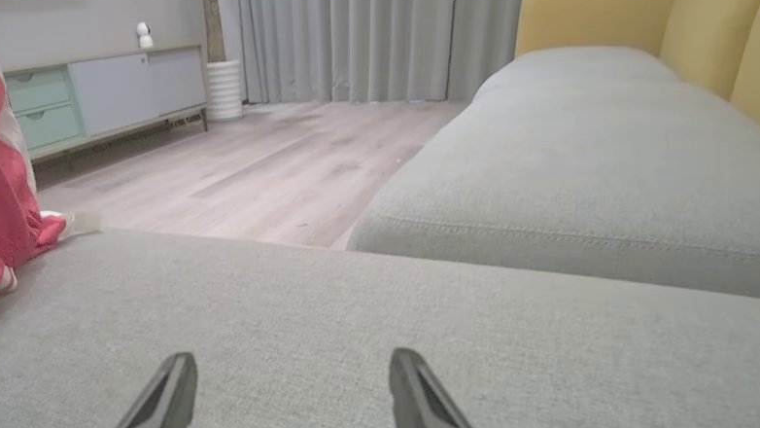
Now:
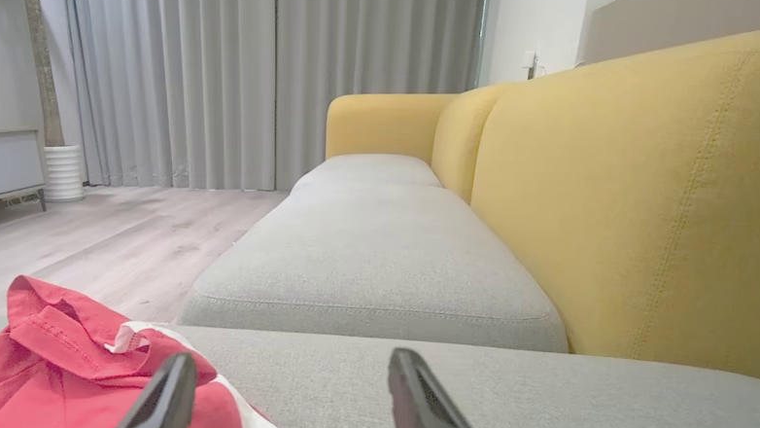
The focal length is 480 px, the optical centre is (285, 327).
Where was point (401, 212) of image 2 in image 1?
[644, 112]
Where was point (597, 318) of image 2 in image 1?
out of view
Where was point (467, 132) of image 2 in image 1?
[734, 6]
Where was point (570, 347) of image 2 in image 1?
out of view
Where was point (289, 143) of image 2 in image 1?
[466, 45]
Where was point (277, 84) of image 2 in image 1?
out of view
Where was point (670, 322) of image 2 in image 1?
out of view
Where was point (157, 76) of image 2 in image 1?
out of view
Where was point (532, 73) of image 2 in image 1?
out of view
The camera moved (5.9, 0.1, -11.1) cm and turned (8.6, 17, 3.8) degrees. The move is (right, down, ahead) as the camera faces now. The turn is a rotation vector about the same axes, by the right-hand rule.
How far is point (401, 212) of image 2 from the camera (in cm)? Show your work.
Same point in image 1: (644, 112)
Lens distortion: too large to triangulate
Estimated depth: about 110.3 cm
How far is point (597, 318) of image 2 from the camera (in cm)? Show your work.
Same point in image 1: out of view, so can't triangulate
Estimated depth: about 62.1 cm
